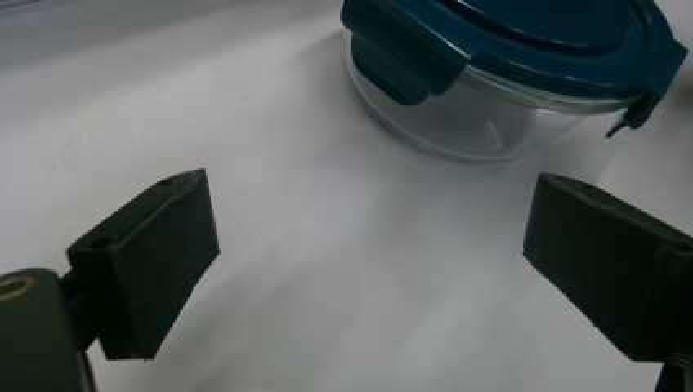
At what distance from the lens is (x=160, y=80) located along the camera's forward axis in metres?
0.164

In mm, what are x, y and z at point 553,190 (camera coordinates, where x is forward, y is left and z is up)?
(86, -50, 1)

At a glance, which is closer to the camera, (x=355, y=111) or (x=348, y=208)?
(x=348, y=208)

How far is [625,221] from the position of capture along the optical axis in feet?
0.226

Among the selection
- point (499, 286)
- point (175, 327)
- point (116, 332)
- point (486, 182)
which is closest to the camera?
point (116, 332)

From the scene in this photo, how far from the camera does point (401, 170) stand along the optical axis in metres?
0.168

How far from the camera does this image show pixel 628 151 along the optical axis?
220 mm

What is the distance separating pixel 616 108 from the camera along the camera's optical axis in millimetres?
132

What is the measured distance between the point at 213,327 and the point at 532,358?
0.381 ft

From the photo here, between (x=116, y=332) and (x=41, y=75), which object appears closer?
(x=116, y=332)

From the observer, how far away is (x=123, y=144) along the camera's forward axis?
142mm

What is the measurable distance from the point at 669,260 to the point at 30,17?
0.814 feet

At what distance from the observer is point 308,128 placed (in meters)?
0.169

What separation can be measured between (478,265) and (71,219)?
15.5 centimetres

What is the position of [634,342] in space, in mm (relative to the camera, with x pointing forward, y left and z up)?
(67, -55, -28)

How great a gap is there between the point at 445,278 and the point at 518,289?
3.3cm

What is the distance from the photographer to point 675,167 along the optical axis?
22.3 centimetres
